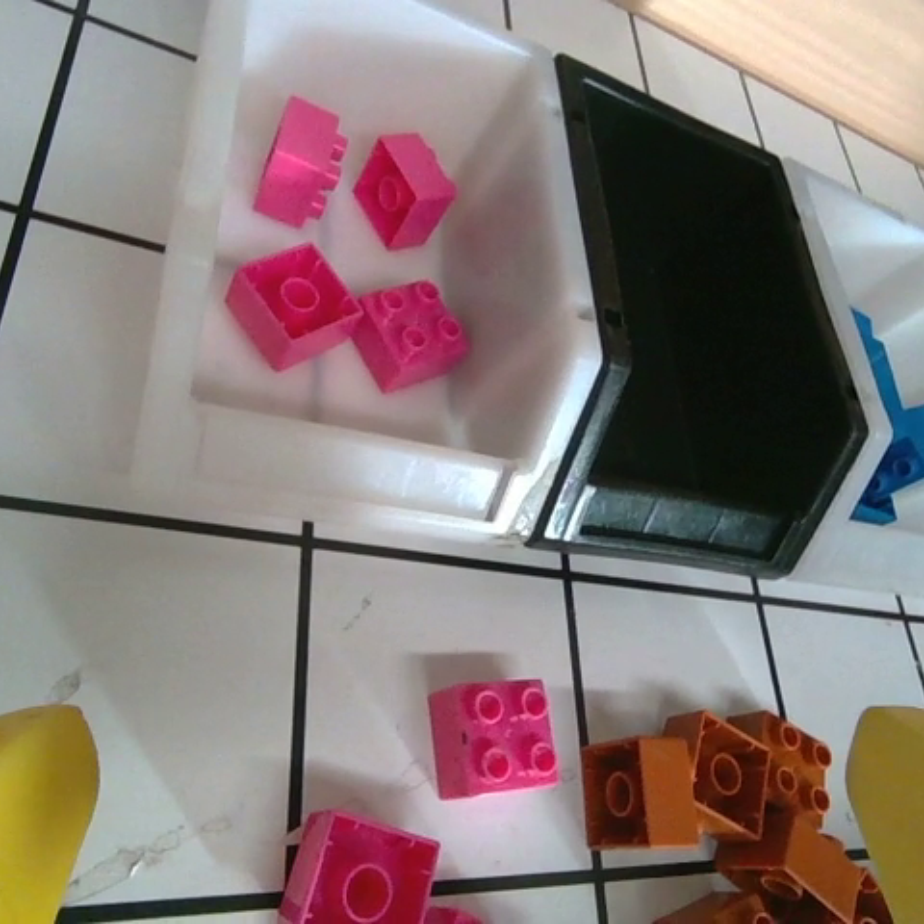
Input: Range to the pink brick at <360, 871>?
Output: The camera is 19.1 centimeters from the pink brick at <360, 871>.
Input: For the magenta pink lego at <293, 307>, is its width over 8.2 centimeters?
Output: No.
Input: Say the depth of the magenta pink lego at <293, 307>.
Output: Looks like 24.8 centimeters.
